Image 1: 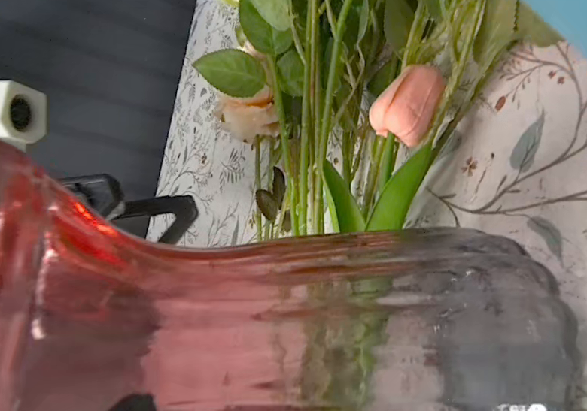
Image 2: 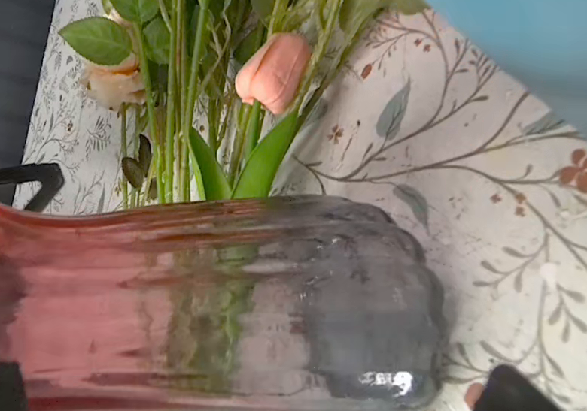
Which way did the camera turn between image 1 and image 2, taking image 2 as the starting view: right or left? Left.
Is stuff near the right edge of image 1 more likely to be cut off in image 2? No.
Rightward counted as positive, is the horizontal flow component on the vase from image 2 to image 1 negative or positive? Positive.
